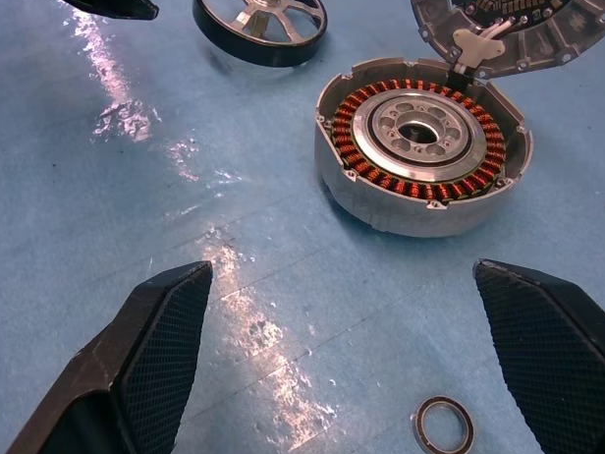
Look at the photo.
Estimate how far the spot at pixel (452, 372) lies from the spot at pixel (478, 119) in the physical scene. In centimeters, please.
Straight line: 12.3 centimeters.

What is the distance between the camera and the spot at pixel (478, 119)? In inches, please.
Around 7.6 inches.

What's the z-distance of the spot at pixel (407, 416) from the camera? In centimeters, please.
The camera is 14.3 centimeters from the spot at pixel (407, 416).

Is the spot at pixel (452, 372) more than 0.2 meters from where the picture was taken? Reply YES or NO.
NO

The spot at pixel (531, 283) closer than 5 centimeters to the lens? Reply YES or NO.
NO

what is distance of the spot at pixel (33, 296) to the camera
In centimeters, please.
It's about 16.3 centimeters away.

